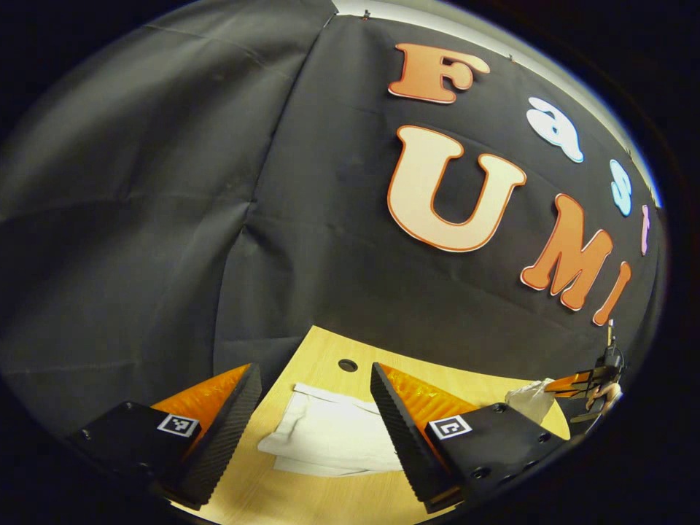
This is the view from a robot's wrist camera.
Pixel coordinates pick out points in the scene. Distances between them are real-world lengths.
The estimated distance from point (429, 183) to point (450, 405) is 19.4in.
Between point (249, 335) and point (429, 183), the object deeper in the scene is point (249, 335).
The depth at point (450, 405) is 3.3in.
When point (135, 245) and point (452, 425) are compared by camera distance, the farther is point (135, 245).
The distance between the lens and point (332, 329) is 26.4in.
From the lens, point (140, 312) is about 12.0in away.
